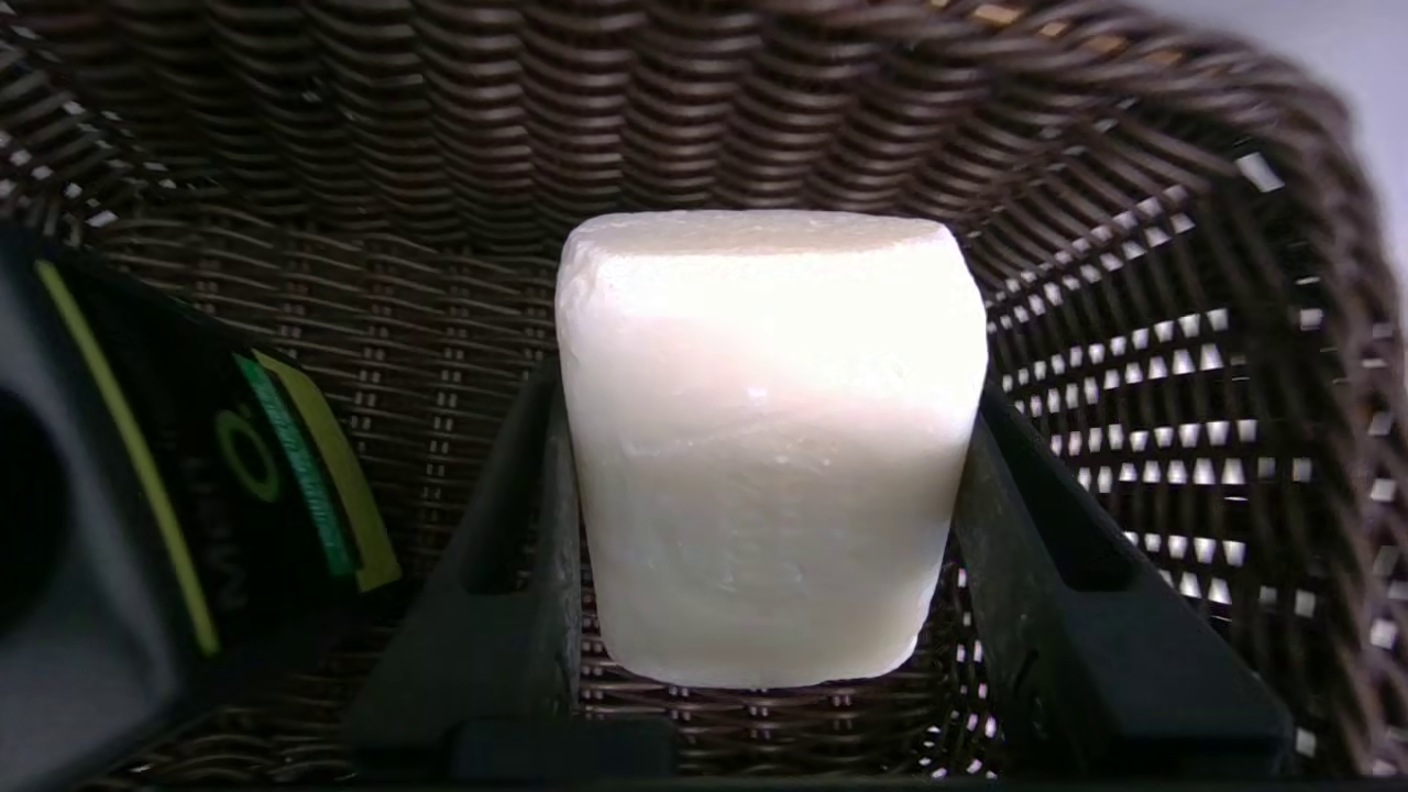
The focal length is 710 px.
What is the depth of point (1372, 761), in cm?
11.8
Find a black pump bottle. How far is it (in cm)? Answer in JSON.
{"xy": [254, 483], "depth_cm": 11.7}
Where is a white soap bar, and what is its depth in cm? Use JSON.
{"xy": [771, 440], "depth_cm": 10.9}
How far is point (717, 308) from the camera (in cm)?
10.0
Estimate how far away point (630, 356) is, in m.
0.103
